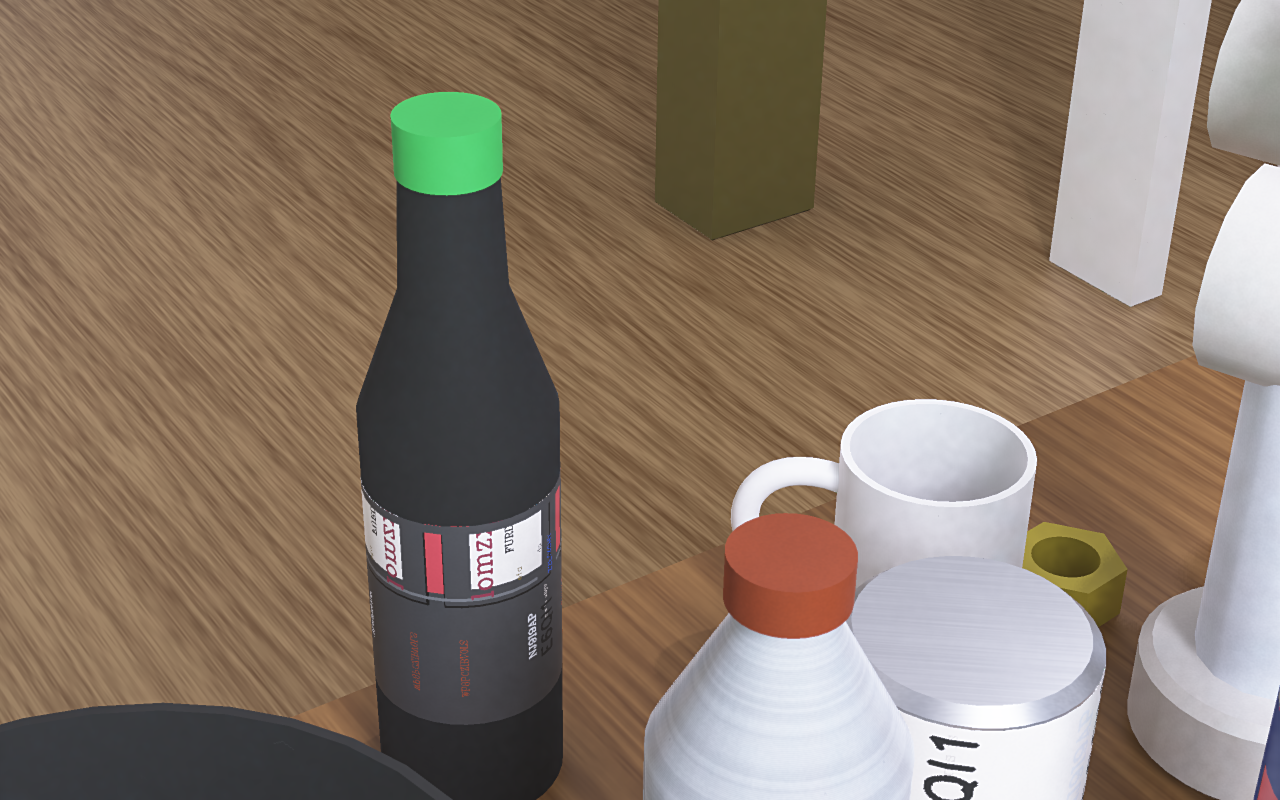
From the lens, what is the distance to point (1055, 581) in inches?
28.65

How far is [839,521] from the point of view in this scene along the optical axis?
70.6 cm

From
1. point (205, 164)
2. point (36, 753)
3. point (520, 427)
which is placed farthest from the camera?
point (205, 164)

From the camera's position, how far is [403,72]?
2688mm

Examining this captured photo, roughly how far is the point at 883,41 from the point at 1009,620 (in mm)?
2315

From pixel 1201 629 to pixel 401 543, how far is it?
264 millimetres

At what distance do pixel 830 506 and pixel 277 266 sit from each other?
1.518 m

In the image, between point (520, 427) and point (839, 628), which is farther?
point (520, 427)

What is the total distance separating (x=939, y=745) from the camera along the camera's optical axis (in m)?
0.538

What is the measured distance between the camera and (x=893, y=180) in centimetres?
243.2

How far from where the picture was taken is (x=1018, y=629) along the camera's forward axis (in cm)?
56.1

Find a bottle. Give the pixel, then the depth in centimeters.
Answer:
(461, 479), 58.1 centimeters

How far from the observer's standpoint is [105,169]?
2.431m

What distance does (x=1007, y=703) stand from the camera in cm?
53.4

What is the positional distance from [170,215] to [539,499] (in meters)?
1.820

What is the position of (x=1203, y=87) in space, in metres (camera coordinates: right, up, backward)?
(0.740, 0.410, -2.679)

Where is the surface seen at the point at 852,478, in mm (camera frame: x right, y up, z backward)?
(72, -26, -687)

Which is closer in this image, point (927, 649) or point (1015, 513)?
point (927, 649)
